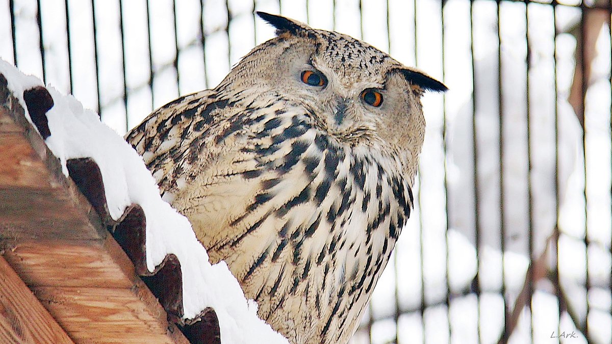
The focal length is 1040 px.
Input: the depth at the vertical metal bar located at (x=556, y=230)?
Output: Maybe 5.0 ft.
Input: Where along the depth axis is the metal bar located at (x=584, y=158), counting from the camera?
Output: Roughly 4.6 ft from the viewpoint.
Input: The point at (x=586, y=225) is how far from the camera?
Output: Around 4.7 ft.
